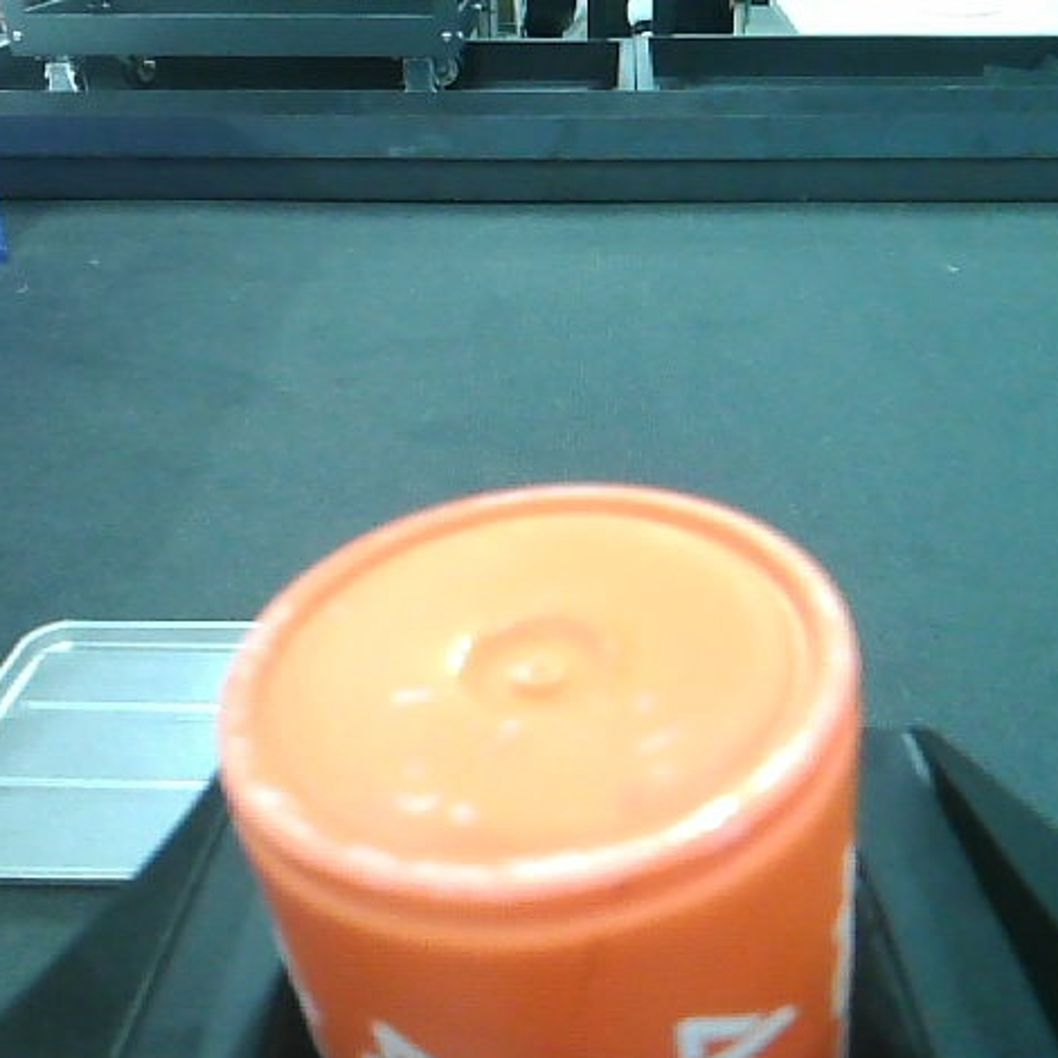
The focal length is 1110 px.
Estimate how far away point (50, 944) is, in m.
0.378
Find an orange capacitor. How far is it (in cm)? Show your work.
Location: (536, 721)
Edge pixels: (226, 783), (856, 783)
Apparent span = 856 - 226 = 630 px
True span ≈ 4.1 cm
Depth = focal length * true span / apparent span = 1110 * 4.1 / 630 = 7.2 cm
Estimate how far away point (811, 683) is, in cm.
7.5
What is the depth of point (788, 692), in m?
0.074
